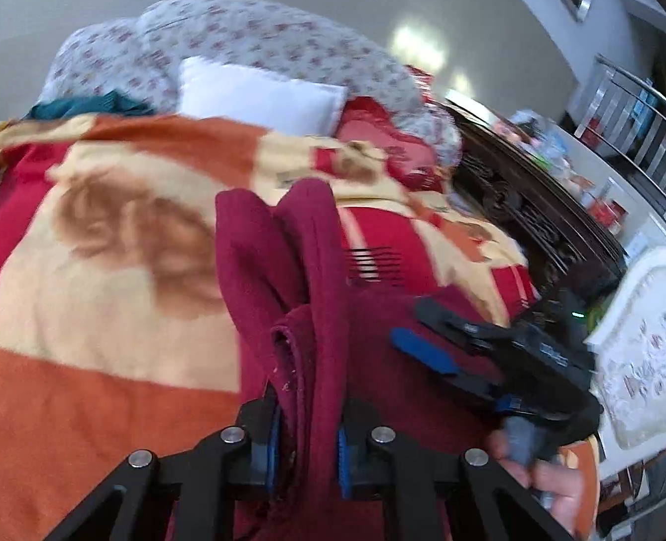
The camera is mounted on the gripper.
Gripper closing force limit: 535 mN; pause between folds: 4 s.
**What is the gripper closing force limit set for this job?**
The gripper closing force limit is 535 mN.

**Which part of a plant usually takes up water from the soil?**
The roots usually take up water from the soil.

**Give the depth of the white pillow located at (x=255, y=96) relative to the camera. Measure in cm. Roughly is fine.**
About 60 centimetres.

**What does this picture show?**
It shows black gripper jaws around a folded maroon piece of fabric above a bed, with a second black gripper held by a hand on the right.

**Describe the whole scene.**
A bed is covered with a blanket in orange, cream and red, with a white pillow and a red cushion near a floral-patterned headboard area. In front, black gripper jaws with blue inner edges are around a maroon piece of fabric, and another black gripper is held by a hand on the right. A dark carved wooden piece of furniture, assorted small items and a metal railing are visible on the right side.

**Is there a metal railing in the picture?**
Yes, there is a metal railing at the upper right.

